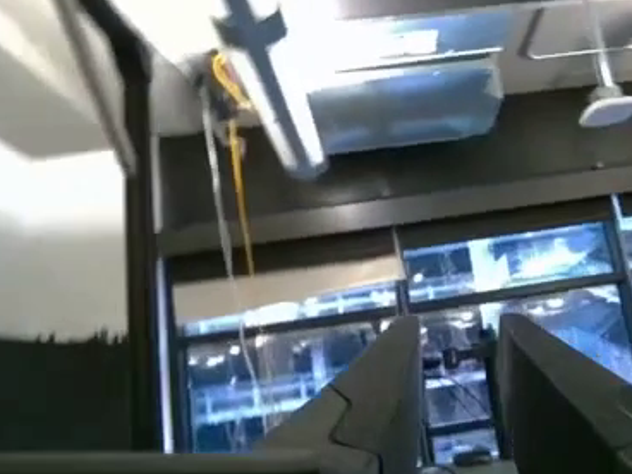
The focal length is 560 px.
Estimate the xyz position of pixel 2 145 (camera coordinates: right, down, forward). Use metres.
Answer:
(-1.812, -0.539, 3.630)

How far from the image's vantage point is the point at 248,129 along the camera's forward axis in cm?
422.8

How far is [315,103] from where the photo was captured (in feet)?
10.898

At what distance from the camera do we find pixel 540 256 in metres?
3.846

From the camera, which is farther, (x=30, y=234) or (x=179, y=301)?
(x=179, y=301)

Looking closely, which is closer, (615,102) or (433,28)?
(433,28)

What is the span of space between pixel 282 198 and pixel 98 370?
5.200ft

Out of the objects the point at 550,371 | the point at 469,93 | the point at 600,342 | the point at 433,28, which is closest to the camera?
the point at 550,371

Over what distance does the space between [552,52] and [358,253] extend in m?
1.854

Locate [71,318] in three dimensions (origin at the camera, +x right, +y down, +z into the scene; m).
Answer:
(-1.405, 0.479, 3.537)

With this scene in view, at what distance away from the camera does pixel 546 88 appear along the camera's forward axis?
144.94 inches

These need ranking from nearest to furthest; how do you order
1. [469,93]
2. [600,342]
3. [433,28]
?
[433,28] → [469,93] → [600,342]

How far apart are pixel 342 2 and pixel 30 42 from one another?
150.5cm

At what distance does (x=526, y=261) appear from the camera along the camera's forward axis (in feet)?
12.640

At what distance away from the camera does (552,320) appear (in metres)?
3.741

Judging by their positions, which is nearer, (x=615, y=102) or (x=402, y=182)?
(x=615, y=102)

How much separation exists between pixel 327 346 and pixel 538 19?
8.042 feet

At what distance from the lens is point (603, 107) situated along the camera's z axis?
340.6cm

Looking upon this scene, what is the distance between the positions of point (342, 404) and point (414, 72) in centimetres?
323.6

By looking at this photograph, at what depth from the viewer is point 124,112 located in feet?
2.998

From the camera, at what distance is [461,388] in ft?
11.871

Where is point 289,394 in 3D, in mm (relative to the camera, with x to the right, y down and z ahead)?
(-163, 1051, 3802)

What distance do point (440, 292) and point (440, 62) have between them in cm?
161.1
